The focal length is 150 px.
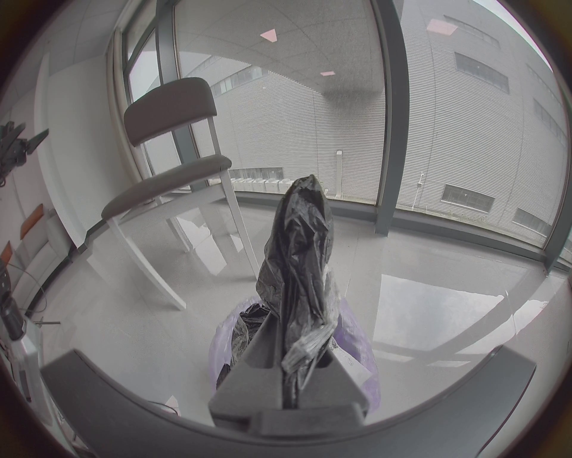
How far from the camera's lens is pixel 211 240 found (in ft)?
2.689

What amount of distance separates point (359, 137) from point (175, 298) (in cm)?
99.9

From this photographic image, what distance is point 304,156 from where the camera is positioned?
0.803m

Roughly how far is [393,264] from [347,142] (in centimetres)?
57.4

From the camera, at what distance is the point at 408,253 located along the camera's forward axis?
55.1cm

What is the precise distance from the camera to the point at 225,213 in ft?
3.434

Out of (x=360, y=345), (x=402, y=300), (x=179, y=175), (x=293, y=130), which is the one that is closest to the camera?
(x=360, y=345)

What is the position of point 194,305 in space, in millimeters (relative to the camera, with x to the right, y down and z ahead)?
(-344, 287, 505)

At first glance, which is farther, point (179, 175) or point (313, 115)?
point (313, 115)

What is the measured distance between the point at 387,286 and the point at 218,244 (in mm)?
788

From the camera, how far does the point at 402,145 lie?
16.30 inches

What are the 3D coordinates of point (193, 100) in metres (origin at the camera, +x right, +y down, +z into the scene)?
(-0.358, -0.505, 0.439)

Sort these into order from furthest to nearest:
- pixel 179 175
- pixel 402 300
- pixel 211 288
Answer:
pixel 211 288, pixel 402 300, pixel 179 175

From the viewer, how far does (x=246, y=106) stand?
754mm

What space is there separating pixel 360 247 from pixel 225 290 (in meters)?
0.589

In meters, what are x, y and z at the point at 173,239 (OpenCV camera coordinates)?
(-0.730, 0.066, 0.880)

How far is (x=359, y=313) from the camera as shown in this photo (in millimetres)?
417

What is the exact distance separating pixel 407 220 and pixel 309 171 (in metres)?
0.585

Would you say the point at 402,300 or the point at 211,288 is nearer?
the point at 402,300

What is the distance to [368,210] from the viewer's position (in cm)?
73.7

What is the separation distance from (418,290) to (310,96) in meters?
0.923

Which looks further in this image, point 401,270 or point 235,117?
point 235,117

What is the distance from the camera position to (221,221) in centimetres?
97.0
